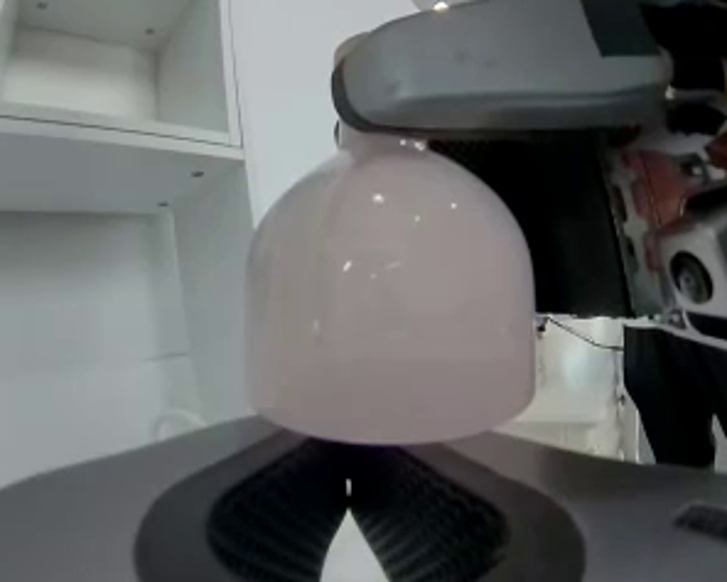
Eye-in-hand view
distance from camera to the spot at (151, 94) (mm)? Close to 531 millimeters.
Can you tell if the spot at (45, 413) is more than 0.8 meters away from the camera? no
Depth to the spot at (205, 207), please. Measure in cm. That's 46.8 centimeters.
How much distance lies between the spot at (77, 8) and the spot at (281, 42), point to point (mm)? It's about 552 millimeters.
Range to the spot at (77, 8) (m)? 0.367 meters from the camera.
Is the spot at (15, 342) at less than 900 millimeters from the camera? yes
